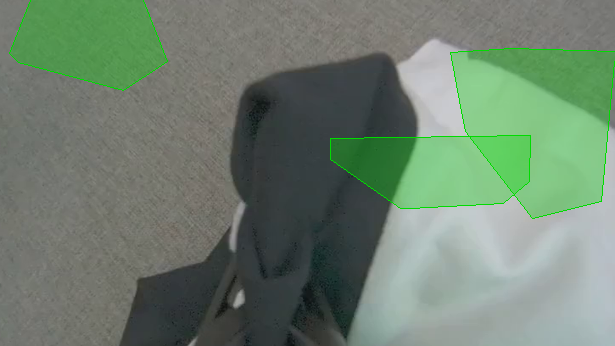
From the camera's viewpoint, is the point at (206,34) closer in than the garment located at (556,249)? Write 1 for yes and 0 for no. 0
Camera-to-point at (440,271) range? 127 millimeters
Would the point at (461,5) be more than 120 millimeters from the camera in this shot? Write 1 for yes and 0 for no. 1
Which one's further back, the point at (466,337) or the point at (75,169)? The point at (75,169)
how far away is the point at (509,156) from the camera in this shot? 139 millimeters
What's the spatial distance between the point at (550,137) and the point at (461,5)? 70 millimeters
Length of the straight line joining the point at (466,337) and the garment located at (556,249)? 37 millimeters
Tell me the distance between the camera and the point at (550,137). 142 millimeters
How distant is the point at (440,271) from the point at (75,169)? 146 millimeters
